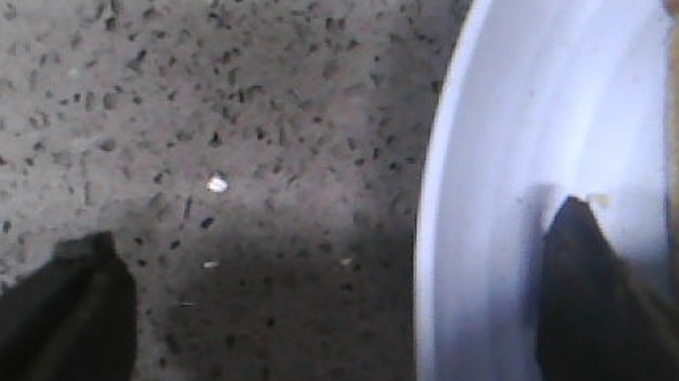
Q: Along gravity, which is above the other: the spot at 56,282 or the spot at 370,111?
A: the spot at 56,282
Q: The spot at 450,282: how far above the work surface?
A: 2.5 cm
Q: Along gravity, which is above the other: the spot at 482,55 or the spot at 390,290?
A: the spot at 482,55
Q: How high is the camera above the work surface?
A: 13.9 cm
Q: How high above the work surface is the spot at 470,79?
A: 2.9 cm
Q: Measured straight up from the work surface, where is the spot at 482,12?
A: 3.1 cm
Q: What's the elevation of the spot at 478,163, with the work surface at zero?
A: 2.0 cm
